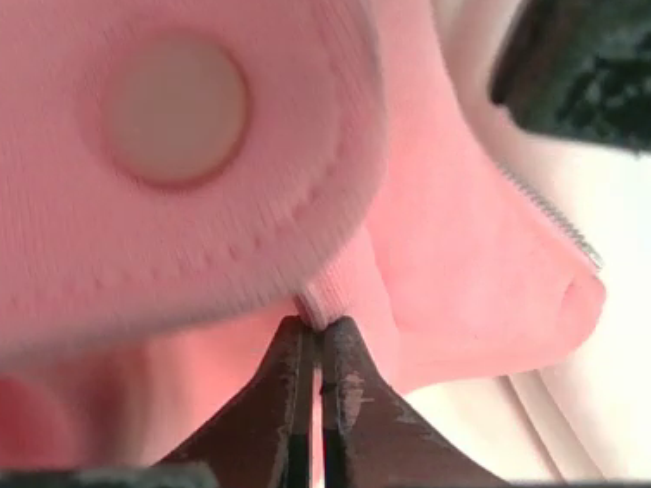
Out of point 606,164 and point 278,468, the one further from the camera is point 606,164.
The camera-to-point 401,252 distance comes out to 15.4 cm.
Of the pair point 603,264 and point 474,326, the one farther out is point 603,264.
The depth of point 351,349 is 12.3 cm.
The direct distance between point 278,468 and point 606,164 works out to 19.7 cm.
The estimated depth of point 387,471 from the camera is 7.7 cm.
